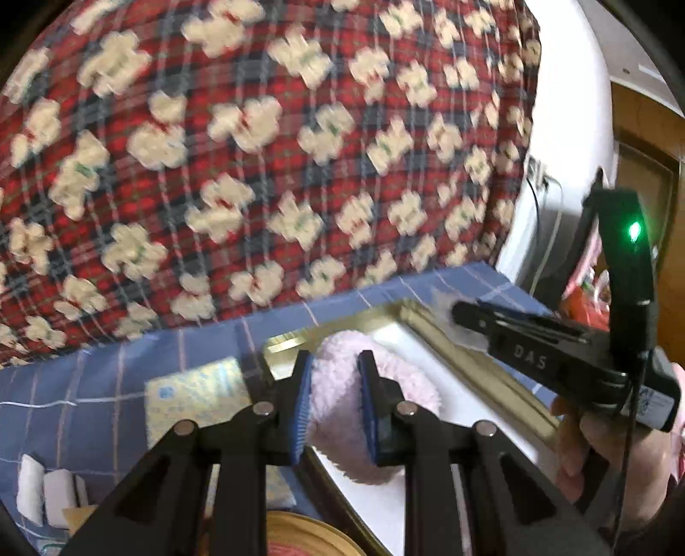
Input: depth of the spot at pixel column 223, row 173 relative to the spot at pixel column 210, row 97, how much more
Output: 6 cm
